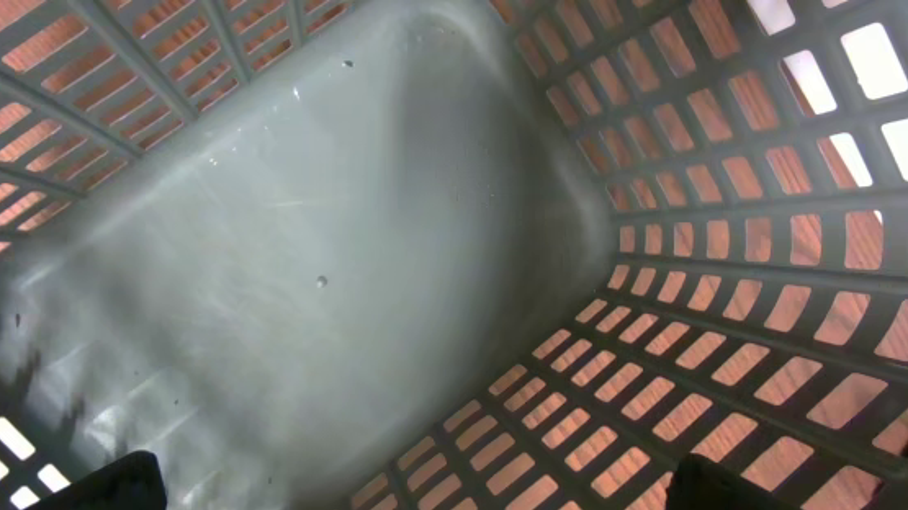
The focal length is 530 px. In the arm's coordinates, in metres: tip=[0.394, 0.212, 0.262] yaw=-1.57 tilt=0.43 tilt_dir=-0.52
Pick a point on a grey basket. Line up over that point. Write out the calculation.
Grey basket: at (308, 280)
Where the gripper would land: (322, 313)
Error right in the image: about -0.008 m
Error up in the image: about 0.021 m
Image right, in the arm's axes = (cos(yaw), sin(yaw)) = (cos(-1.57), sin(-1.57)) = (0.001, -1.000)
Image up, in the arm's axes = (-sin(yaw), cos(yaw)) = (1.000, 0.001)
Move = error right * image right + error up * image up = -0.008 * (0.001, -1.000) + 0.021 * (1.000, 0.001) = (0.021, 0.008) m
Goal = tip + move = (0.394, 0.212) + (0.021, 0.008) = (0.415, 0.220) m
Distance to move = sqrt(0.021^2 + 0.008^2) = 0.022 m
Lined up before moving (within 0.02 m)? 0.022 >= 0.02, so no
